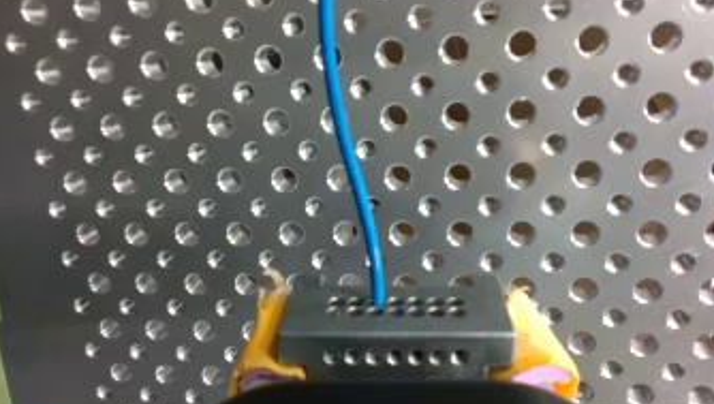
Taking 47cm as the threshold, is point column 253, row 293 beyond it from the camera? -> No.
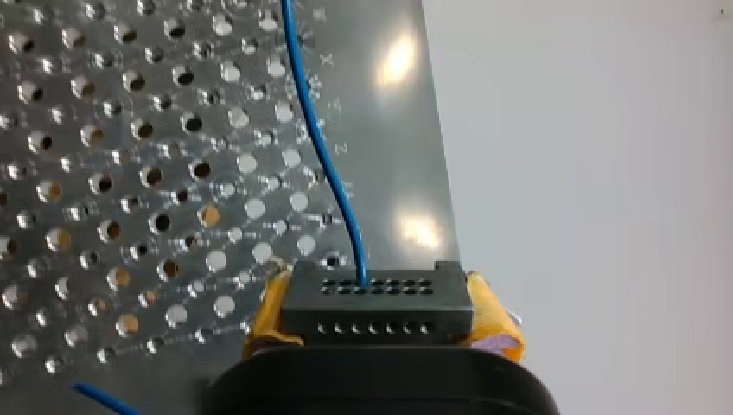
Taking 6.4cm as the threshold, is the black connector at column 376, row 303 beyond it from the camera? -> Yes.
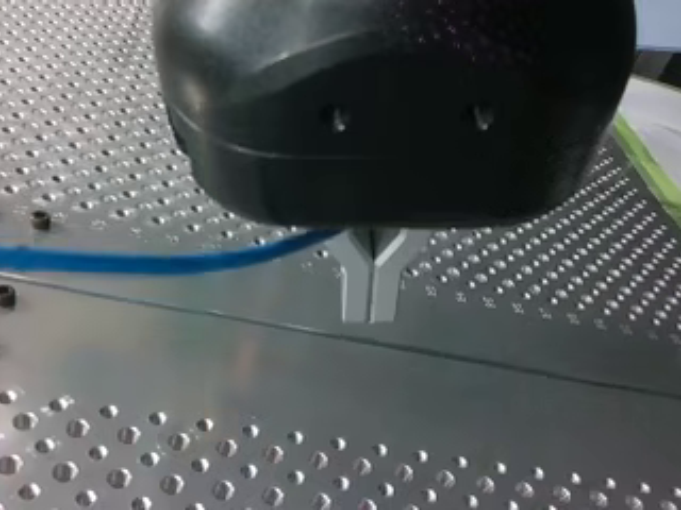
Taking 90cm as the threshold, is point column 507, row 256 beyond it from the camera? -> No.
